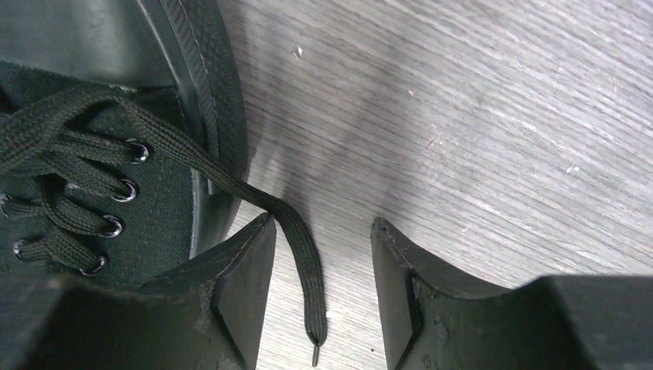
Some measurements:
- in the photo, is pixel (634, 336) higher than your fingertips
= no
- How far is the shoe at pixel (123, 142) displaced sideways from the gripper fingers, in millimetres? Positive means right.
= -59
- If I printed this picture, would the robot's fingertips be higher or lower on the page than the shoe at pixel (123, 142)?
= lower
